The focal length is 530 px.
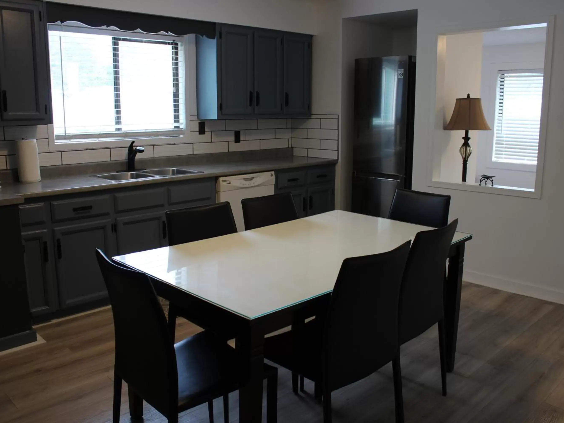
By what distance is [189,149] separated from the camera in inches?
186

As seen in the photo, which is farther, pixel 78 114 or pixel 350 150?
pixel 350 150

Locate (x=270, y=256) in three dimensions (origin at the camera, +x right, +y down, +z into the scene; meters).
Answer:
(-0.05, 0.20, 2.38)

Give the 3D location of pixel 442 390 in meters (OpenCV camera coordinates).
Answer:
(0.80, 0.89, 2.63)

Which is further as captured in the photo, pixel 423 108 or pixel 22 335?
pixel 423 108

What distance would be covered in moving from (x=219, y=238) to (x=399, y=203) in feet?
4.00

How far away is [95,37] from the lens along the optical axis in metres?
4.05

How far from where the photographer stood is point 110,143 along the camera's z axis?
4195 mm

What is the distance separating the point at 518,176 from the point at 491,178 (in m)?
0.74

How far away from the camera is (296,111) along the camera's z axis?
17.0 feet

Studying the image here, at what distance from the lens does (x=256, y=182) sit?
4486mm

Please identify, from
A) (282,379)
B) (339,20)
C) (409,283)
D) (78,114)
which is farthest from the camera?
(339,20)

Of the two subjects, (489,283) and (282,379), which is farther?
(489,283)

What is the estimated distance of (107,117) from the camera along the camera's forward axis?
4.23 metres

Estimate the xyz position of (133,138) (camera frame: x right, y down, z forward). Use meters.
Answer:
(-1.22, -0.60, 4.38)

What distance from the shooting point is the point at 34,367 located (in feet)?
9.49

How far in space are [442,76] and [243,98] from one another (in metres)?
1.71

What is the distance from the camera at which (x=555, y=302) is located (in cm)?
387

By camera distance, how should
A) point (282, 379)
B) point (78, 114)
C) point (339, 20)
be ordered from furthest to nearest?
point (339, 20) → point (78, 114) → point (282, 379)

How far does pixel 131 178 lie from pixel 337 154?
6.73 feet

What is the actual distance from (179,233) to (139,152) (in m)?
1.86

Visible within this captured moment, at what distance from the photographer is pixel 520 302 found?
3889 mm

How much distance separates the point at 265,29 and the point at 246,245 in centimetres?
289
